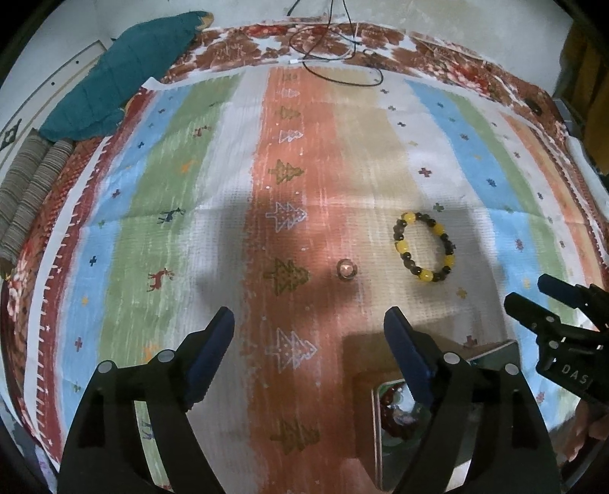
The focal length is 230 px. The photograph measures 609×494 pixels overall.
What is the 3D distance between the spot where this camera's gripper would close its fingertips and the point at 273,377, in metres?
0.089

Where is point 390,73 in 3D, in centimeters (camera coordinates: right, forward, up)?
(20.2, 43.0, 43.8)

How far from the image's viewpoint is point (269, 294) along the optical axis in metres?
0.208

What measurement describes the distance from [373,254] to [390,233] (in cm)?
3.5

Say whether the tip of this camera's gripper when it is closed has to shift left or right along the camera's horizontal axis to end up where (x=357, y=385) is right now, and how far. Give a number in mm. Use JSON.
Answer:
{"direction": "right", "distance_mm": 43}

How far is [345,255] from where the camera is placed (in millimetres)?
231

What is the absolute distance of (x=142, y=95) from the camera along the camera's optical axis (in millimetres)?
364

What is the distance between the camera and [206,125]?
317 mm

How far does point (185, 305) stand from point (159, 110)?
1.428ft

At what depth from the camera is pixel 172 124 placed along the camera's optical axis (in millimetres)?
327

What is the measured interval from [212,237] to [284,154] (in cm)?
14.2

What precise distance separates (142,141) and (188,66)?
339mm

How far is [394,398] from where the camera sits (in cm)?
17.1

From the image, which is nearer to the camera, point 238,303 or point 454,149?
point 238,303

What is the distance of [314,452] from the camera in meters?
0.146

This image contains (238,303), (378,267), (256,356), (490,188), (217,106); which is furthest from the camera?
(217,106)

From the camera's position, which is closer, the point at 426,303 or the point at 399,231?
the point at 426,303

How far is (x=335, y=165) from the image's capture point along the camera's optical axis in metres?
0.282

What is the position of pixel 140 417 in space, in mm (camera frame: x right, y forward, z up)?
(-169, 143, -167)

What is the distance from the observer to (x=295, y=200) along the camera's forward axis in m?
0.255

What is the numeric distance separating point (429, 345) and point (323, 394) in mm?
128

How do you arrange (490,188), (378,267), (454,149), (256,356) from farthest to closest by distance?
(454,149), (490,188), (378,267), (256,356)

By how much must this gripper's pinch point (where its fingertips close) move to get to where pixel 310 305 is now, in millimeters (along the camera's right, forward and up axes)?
(2, 76, -14)

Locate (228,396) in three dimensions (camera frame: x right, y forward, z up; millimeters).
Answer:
(-68, 165, -125)

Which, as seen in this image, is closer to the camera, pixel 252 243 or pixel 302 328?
pixel 302 328

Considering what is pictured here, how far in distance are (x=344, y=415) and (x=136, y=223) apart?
1.036 feet

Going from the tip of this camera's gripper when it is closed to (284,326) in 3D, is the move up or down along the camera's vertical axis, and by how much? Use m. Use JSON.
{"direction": "down", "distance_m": 0.031}
